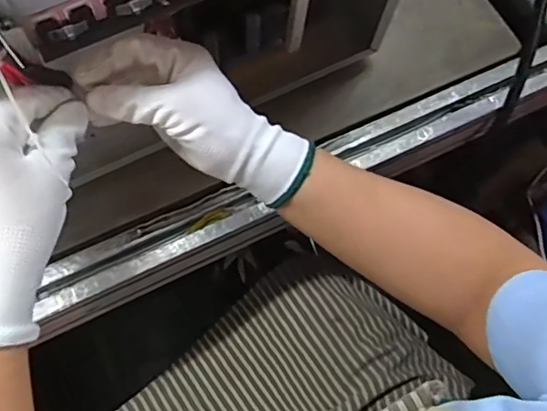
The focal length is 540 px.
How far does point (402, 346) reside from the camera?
0.61m

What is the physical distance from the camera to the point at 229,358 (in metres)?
0.63

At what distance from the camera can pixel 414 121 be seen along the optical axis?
519 mm

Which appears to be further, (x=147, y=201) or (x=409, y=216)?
(x=147, y=201)

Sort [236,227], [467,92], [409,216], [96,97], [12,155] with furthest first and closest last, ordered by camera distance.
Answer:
1. [467,92]
2. [236,227]
3. [409,216]
4. [96,97]
5. [12,155]

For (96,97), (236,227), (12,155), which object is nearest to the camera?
(12,155)

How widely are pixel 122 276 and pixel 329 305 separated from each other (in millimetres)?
256

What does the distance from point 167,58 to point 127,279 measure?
196 millimetres

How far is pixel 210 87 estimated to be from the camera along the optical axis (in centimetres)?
35.3

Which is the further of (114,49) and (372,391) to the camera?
(372,391)

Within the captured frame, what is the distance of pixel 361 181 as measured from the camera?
388 mm

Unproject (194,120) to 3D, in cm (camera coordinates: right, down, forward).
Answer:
(-5.1, -5.5, 34.2)

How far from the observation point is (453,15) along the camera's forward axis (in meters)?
0.55

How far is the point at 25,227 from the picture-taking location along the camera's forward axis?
29.3 cm

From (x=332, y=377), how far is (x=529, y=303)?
289 millimetres

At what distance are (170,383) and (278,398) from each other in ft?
0.42

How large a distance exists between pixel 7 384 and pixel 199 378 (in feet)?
1.14

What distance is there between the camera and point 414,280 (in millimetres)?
394

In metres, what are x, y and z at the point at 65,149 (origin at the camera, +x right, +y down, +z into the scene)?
(-0.125, -0.034, 0.321)

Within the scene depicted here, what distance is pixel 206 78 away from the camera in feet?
1.16

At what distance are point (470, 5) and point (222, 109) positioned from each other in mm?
351

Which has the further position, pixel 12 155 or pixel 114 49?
pixel 114 49

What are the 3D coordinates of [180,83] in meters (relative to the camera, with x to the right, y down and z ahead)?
(-0.060, -0.079, 0.341)
